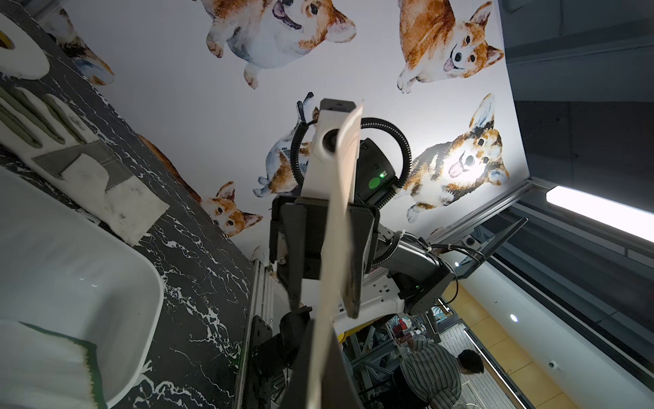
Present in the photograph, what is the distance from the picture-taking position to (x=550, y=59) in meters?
2.000

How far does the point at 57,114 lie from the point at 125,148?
0.117 metres

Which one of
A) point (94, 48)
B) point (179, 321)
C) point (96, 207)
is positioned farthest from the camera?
point (94, 48)

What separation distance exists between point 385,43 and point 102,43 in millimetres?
658

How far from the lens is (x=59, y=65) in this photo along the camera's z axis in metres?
0.428

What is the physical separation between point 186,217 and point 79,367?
0.341 metres

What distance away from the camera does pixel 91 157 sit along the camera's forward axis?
0.378 metres

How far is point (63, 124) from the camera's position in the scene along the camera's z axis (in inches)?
14.27

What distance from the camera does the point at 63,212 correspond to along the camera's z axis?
23.9 centimetres

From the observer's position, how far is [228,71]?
0.561 metres

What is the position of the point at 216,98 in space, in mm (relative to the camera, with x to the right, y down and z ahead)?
(-261, -239, 577)

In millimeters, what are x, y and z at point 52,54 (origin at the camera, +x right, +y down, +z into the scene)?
(-501, -255, 426)

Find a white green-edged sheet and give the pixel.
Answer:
(46, 365)

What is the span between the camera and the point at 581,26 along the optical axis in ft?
6.307

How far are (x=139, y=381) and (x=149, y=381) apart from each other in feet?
0.044

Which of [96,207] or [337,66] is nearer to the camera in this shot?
[96,207]

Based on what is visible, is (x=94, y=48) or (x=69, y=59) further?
(x=94, y=48)

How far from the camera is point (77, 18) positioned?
48.1 cm
